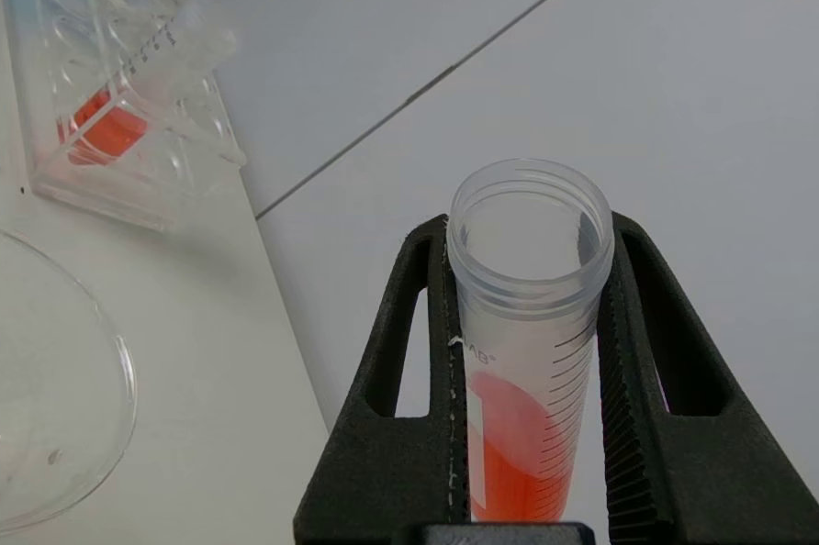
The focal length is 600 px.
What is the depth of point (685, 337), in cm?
9.3
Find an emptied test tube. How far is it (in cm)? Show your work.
Position in the image: (191, 43)
Endpoints: (69, 157), (221, 15)
Apparent size = √((221 - 69)² + (157 - 15)²) = 208 px
Actual size ≈ 10.5 cm
Distance from the camera = focal length · actual size / apparent size = 600 · 10.5 / 208 = 30.3 cm
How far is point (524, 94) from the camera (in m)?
0.408
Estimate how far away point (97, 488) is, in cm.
24.0
